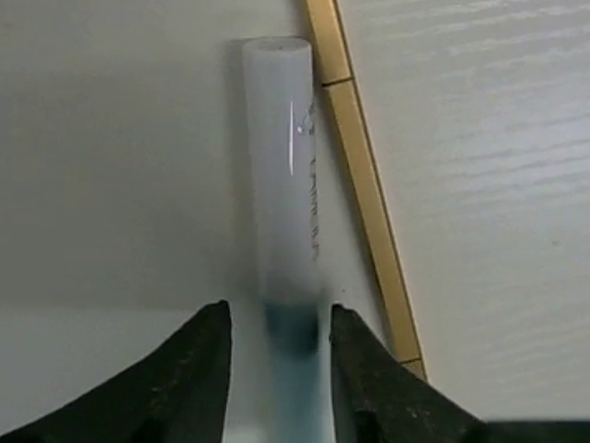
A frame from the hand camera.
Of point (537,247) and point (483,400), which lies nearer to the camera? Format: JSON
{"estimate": "point (537,247)"}
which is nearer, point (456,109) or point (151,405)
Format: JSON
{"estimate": "point (151,405)"}
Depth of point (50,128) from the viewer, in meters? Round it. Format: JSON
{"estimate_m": 0.13}
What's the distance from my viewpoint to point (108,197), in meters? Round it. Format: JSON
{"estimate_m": 0.14}
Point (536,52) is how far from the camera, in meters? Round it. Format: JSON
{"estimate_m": 0.13}
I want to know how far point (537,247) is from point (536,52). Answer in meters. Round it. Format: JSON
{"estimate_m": 0.05}
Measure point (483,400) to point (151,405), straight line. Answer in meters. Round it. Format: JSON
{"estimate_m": 0.12}
